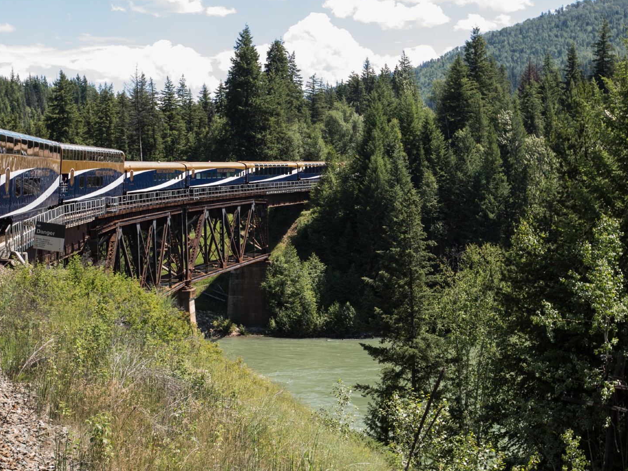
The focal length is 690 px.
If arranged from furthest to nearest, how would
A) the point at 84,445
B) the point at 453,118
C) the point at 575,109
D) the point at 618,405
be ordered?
the point at 453,118 → the point at 575,109 → the point at 618,405 → the point at 84,445

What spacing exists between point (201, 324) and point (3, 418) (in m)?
47.6

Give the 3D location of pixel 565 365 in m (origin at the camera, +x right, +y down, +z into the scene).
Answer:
(5.97, 3.09, 16.54)

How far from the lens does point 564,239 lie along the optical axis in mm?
18738

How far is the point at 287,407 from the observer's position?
16.1 metres

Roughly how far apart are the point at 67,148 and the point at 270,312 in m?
30.0

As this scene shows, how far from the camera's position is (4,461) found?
6.62m

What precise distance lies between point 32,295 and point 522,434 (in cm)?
1168

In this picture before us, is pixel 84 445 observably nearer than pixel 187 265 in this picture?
Yes

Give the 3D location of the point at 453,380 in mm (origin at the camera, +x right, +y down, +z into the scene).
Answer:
(5403, 5642, 26835)

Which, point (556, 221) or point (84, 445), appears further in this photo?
point (556, 221)

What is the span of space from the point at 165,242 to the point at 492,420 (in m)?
21.2

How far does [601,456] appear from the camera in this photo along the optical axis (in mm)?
17048

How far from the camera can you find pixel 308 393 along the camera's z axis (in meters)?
33.0

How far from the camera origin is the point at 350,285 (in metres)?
58.8

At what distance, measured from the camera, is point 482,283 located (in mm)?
32127

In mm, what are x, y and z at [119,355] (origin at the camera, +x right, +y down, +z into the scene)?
(-3033, 1861, 10590)

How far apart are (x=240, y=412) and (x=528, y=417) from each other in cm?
861

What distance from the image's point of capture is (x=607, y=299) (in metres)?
15.2

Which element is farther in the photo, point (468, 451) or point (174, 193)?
point (174, 193)

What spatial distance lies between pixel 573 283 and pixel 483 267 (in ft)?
66.9

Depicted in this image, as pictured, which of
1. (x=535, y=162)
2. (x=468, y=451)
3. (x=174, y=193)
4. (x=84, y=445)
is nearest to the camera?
(x=84, y=445)

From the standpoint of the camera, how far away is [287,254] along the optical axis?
57.7m
